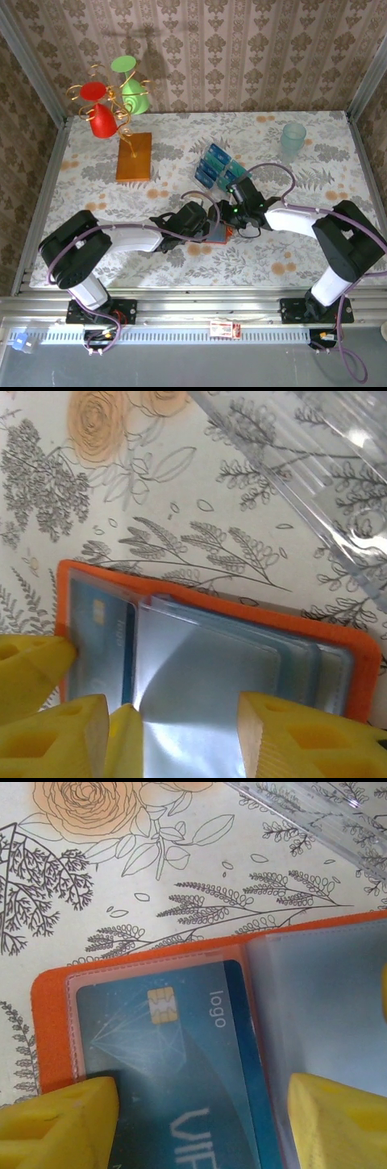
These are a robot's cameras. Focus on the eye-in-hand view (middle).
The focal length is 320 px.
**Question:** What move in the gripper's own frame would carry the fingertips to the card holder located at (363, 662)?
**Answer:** I'd say 5.3 cm to the right, 1.5 cm up and 0.1 cm forward.

